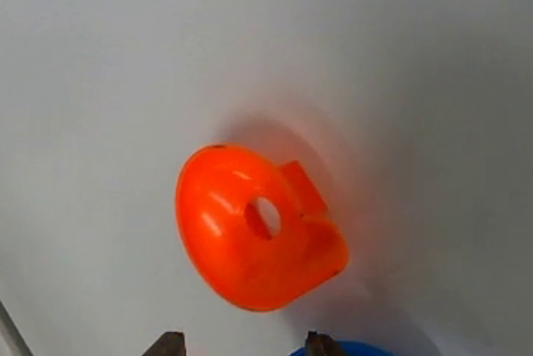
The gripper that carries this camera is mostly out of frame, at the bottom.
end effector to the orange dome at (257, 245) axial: 3 cm
